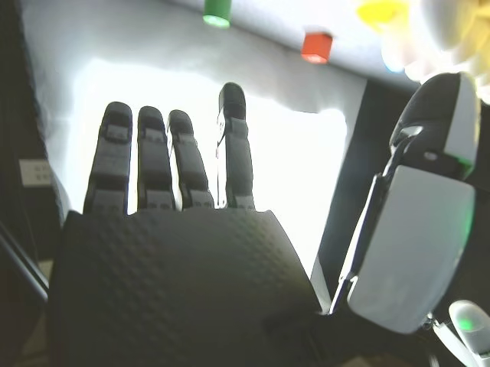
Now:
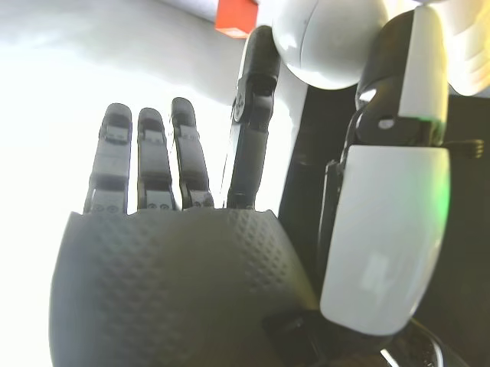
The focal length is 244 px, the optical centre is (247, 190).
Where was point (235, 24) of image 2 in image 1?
[316, 52]
